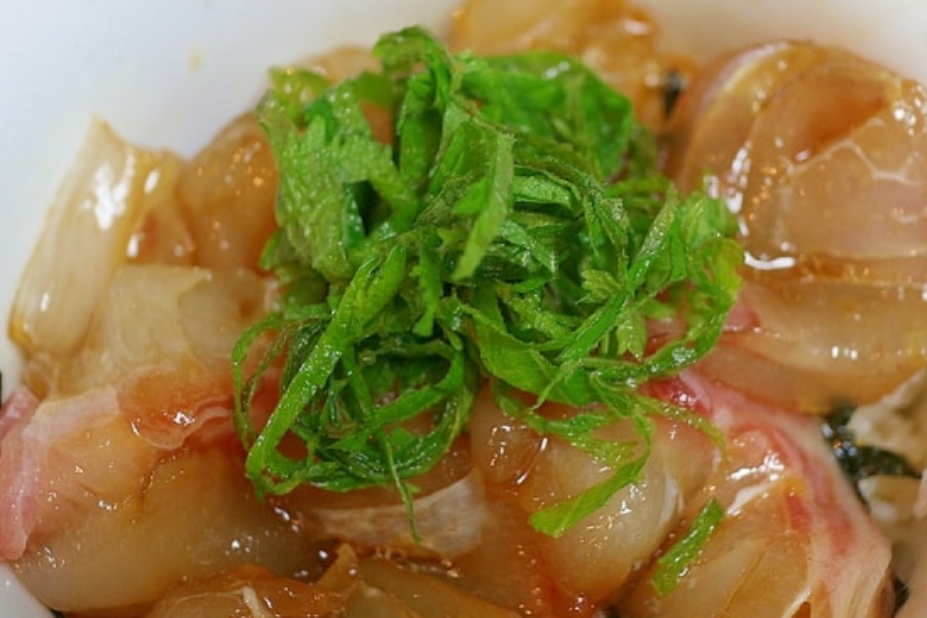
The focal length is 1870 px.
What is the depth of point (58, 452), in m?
0.20
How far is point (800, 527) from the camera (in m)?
0.20
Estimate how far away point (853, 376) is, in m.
0.21
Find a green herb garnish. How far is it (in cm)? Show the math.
Position in the image: (469, 268)
Opposite edges: (235, 349), (716, 200)
Size in the image = √((716 − 235)² + (349 − 200)²) = 504 px
Real size ≈ 5.5 cm
Depth = focal length × real size ÷ size in the image = 1870 × 5.5 ÷ 504 = 20.4 cm
